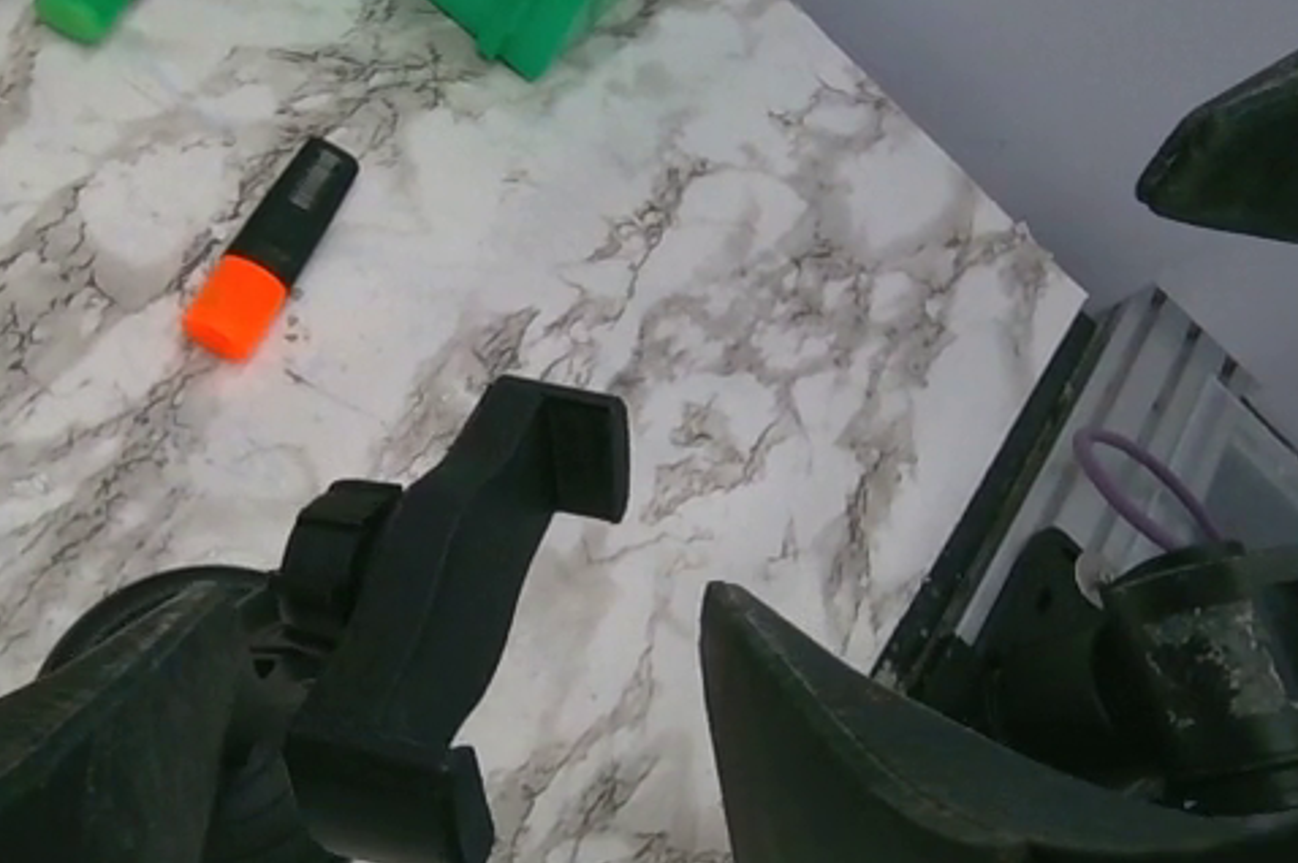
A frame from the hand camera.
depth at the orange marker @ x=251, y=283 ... 15 inches.
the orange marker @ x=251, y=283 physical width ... 1 inch.
